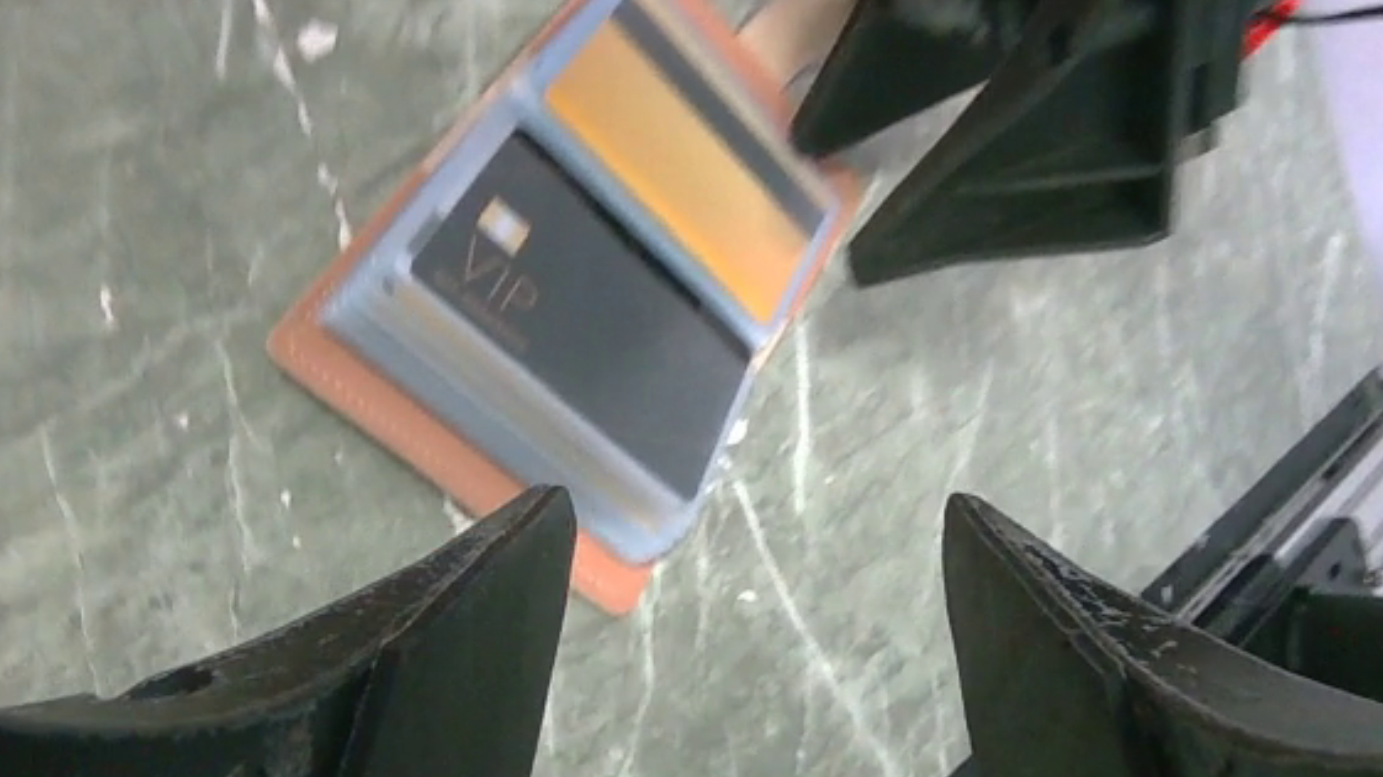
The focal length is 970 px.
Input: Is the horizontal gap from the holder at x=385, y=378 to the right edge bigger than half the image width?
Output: Yes.
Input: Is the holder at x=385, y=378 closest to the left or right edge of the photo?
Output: Left.
